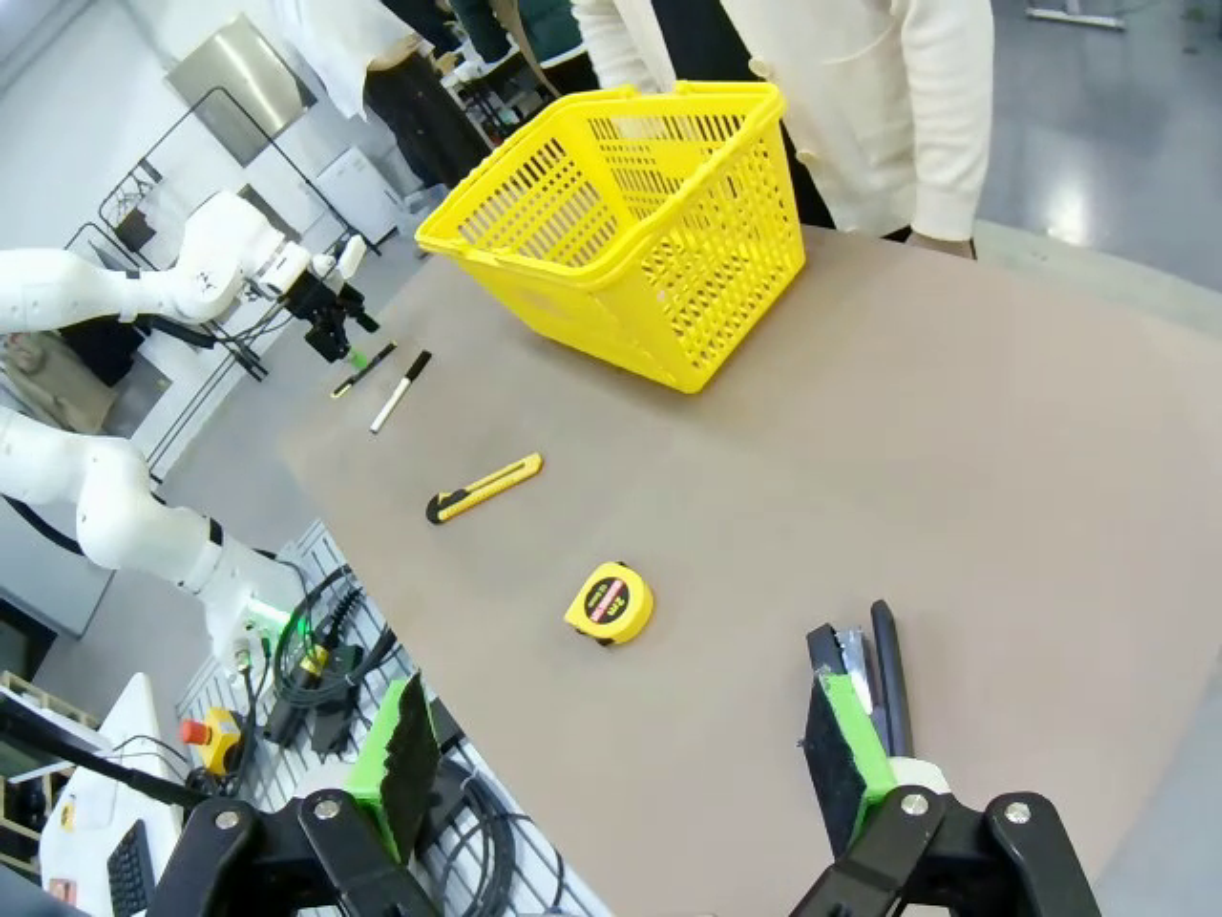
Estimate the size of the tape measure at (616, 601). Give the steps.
Real span ≈ 5.8 cm
Endpoints: (592, 638), (635, 574)
Apparent span = √((635 − 592)² + (638 − 574)²) = 77 px
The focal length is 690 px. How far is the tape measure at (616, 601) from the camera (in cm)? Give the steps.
Distance = focal length × real span ÷ apparent span = 690 × 5.8 ÷ 77 = 52.0 cm
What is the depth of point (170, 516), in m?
0.834
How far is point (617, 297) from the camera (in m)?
0.503
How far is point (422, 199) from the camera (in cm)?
393.4
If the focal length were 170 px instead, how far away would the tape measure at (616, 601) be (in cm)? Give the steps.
Distance = focal length × real span ÷ apparent span = 170 × 5.8 ÷ 77 = 12.8 cm
